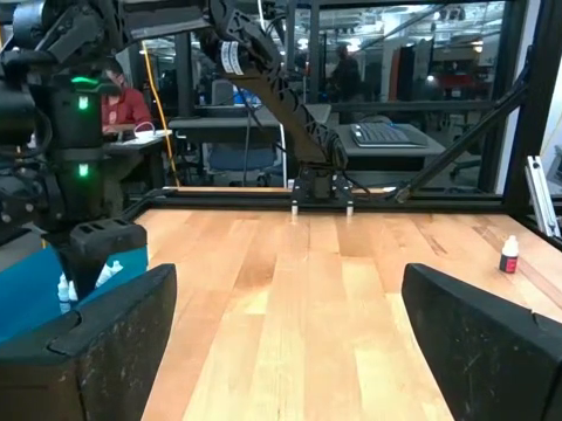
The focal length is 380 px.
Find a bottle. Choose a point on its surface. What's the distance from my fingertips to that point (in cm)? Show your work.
Where the fingertips would meet: pixel (295, 280), depth ~ 11.0 cm
Bottle: pixel (509, 252), depth ~ 49.6 cm
Forward = object depth - fingertip depth = 49.6 - 11.0 = 38.6 cm
Right of the fingertips ~ 32.0 cm
Down from the fingertips ~ 3.0 cm
Distance = sqrt(forward**2 + right**2 + down**2) = sqrt(38.6**2 + 32.0**2 + 3.0**2) = 50.2 cm
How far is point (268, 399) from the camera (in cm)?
30.8
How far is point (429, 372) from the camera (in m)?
0.332
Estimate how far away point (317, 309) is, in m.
0.432
